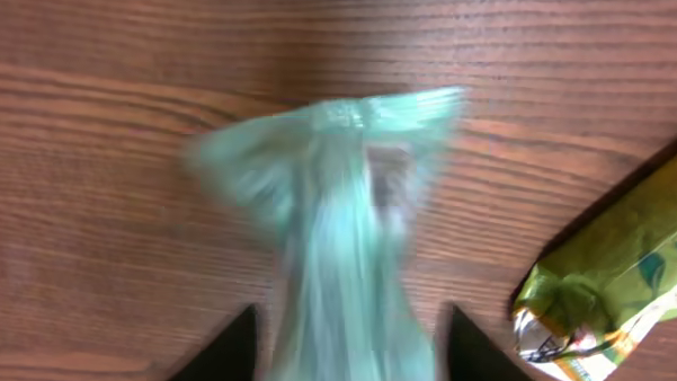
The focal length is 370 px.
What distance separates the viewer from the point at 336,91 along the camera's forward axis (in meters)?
0.169

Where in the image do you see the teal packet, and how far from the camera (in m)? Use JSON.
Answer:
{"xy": [339, 238], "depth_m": 0.183}

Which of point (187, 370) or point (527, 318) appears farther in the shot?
point (527, 318)

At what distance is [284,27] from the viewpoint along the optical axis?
16.2 cm

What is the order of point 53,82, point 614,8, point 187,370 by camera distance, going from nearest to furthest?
point 187,370 → point 614,8 → point 53,82

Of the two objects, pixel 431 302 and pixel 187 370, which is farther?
pixel 431 302

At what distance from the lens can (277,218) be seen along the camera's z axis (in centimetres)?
18.8

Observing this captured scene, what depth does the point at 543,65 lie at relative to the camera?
161 millimetres

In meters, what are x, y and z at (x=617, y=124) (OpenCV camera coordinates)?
(0.130, -0.031, 0.167)

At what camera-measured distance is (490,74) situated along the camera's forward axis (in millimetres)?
163

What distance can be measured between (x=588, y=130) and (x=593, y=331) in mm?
94

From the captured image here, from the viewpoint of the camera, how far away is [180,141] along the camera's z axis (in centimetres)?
18.0

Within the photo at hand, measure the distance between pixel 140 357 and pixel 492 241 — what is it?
0.705 feet

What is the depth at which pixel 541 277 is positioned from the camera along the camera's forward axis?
0.185m

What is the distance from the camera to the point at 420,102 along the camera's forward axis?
6.63 inches

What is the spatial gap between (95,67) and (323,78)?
0.350 ft

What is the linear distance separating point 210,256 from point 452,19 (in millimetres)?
166

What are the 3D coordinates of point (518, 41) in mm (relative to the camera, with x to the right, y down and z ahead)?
(79, -66, 159)
